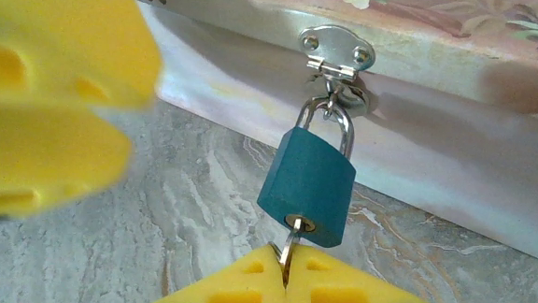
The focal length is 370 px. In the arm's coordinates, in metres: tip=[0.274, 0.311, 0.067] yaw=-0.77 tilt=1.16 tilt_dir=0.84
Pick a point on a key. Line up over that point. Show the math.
Key: pixel (290, 247)
Where the gripper would land: (286, 268)
Gap right in the picture ≈ 0.002 m
Gap up in the picture ≈ 0.002 m
Picture right, in the arm's axes = (cos(yaw), sin(yaw)) = (cos(-0.77), sin(-0.77)) = (0.718, -0.696)
Picture up, in the arm's axes = (-sin(yaw), cos(yaw)) = (0.696, 0.718)
Move = gap right × picture right + gap up × picture up = 0.002 × (0.718, -0.696) + 0.002 × (0.696, 0.718) = (0.003, 0.000) m
Goal = tip + move = (0.274, 0.311) + (0.003, 0.000) = (0.277, 0.311) m
Length of the move = √(0.003² + 0.000²) = 0.003 m
Already lined up (within 0.02 m)? 0.003 < 0.02, so yes
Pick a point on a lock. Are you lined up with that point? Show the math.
Lock: pixel (309, 184)
Where the gripper would land: (286, 268)
Gap right in the picture ≈ 0.008 m
Gap up in the picture ≈ 0.015 m
Picture right, in the arm's axes = (cos(yaw), sin(yaw)) = (cos(-0.77), sin(-0.77)) = (0.718, -0.696)
Picture up, in the arm's axes = (-sin(yaw), cos(yaw)) = (0.696, 0.718)
Move = gap right × picture right + gap up × picture up = 0.008 × (0.718, -0.696) + 0.015 × (0.696, 0.718) = (0.016, 0.005) m
Goal = tip + move = (0.274, 0.311) + (0.016, 0.005) = (0.290, 0.316) m
Length of the move = √(0.016² + 0.005²) = 0.017 m
Lined up (within 0.02 m)? 0.017 < 0.02, so yes
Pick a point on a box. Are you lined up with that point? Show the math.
Box: pixel (468, 9)
Where the gripper would land: (286, 268)
Gap right in the picture ≈ 0.053 m
Gap up in the picture ≈ 0.052 m
Picture right, in the arm's axes = (cos(yaw), sin(yaw)) = (cos(-0.77), sin(-0.77)) = (0.718, -0.696)
Picture up, in the arm's axes = (-sin(yaw), cos(yaw)) = (0.696, 0.718)
Move = gap right × picture right + gap up × picture up = 0.053 × (0.718, -0.696) + 0.052 × (0.696, 0.718) = (0.074, 0.000) m
Goal = tip + move = (0.274, 0.311) + (0.074, 0.000) = (0.348, 0.311) m
Length of the move = √(0.074² + 0.000²) = 0.074 m
Lined up (within 0.02 m)? 0.074 ≥ 0.02, so no
